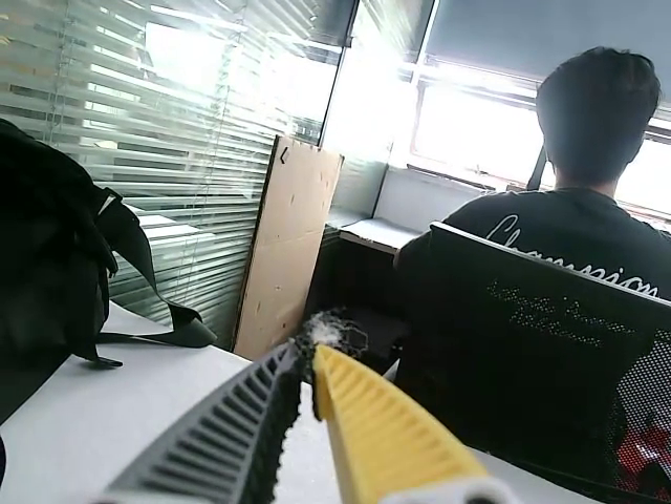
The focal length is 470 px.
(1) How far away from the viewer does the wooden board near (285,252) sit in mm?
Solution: 1257 mm
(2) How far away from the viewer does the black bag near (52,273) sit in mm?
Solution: 437 mm
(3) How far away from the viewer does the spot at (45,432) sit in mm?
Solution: 356 mm
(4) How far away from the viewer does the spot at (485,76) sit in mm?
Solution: 2019 mm
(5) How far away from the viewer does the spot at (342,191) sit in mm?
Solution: 1656 mm
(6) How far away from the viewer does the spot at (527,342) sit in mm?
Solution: 566 mm
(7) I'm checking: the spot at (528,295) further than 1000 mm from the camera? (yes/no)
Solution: No
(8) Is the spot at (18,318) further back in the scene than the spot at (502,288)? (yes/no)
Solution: No
